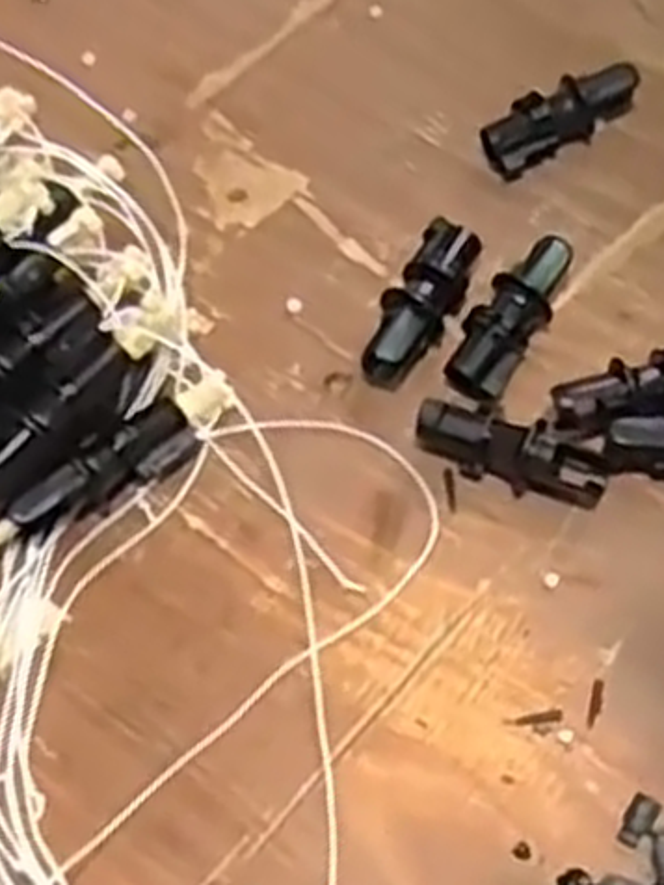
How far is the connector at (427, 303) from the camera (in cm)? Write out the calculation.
Endpoints: (469, 230), (367, 383)
Actual span ≈ 6.7 cm
Span in the image = sqrt((469 - 367)^2 + (383 - 230)^2) = 184 px
Focal length ≈ 1370 px
Distance from the camera = focal length * actual span / span in the image = 1370 * 6.7 / 184 = 49.9 cm
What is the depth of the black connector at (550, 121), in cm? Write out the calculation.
Endpoints: (484, 155), (639, 73)
Actual span ≈ 7.0 cm
Span in the image = sqrt((639 - 484)^2 + (155 - 73)^2) = 175 px
Distance from the camera = focal length * actual span / span in the image = 1370 * 7.0 / 175 = 54.8 cm
